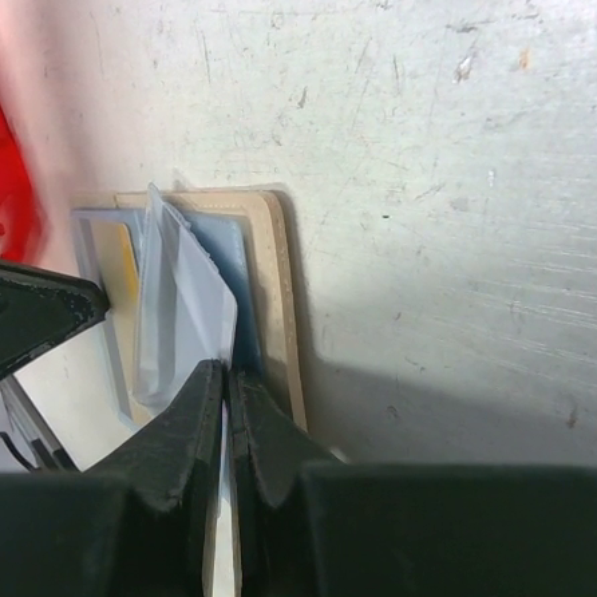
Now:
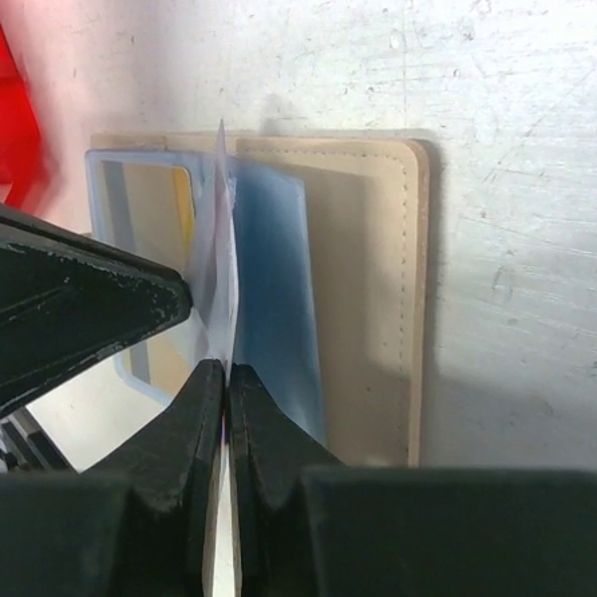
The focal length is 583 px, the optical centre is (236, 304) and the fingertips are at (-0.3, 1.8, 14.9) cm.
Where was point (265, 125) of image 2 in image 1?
[175, 184]
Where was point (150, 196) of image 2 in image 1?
[107, 245]
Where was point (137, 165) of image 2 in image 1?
[97, 222]
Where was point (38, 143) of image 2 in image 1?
[30, 196]
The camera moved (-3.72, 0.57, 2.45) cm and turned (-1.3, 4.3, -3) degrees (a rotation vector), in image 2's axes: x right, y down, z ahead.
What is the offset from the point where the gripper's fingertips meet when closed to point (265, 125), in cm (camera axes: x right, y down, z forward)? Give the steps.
Same point in image 1: (175, 184)
Lens distortion: small
With the camera's turn undone = (175, 184) rotated by (1.3, -4.3, 3) degrees = (137, 165)
Parallax in x = 137 - 265 = -128 px
Pixels from centre = 137 - 236 = -99 px
Depth = (focal length * move right - pixels from centre * move ahead) / parallax = (583 * (-3.72) - (-99) * 2.45) / (-128) = (-2168.76 - (-242.55)) / (-128) = -1926.21 / (-128) = 15.0 cm
Right of the camera = (x - centre x) * depth / focal length = (265 - 236) * 15.0 / 583 = 0.7 cm
Down from the camera = (y - centre y) * depth / focal length = (125 - 304) * 15.0 / 583 = -4.6 cm
From the fingertips = (right, down, depth) - fingertips = (0.7, -4.6, 15.0) - (-0.3, 1.8, 14.9) = (1.0, -6.4, 0.1) cm
Is that point where the fingertips would close? no
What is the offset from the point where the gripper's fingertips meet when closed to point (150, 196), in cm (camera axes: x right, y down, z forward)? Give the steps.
Same point in image 1: (107, 245)
Lens distortion: small
With the camera's turn undone = (107, 245) rotated by (1.3, -4.3, 3) degrees = (64, 222)
Parallax in x = 64 - 150 = -86 px
Pixels from centre = 64 - 236 = -172 px
Depth = (focal length * move right - pixels from centre * move ahead) / parallax = (583 * (-3.72) - (-172) * 2.45) / (-86) = (-2168.76 - (-421.4)) / (-86) = -1747.36 / (-86) = 20.3 cm
Right of the camera = (x - centre x) * depth / focal length = (150 - 236) * 20.3 / 583 = -3.0 cm
Down from the camera = (y - centre y) * depth / focal length = (196 - 304) * 20.3 / 583 = -3.8 cm
From the fingertips = (right, down, depth) - fingertips = (-3.0, -3.8, 20.3) - (-0.3, 1.8, 14.9) = (-2.7, -5.6, 5.4) cm
Is that point where the fingertips would close? no
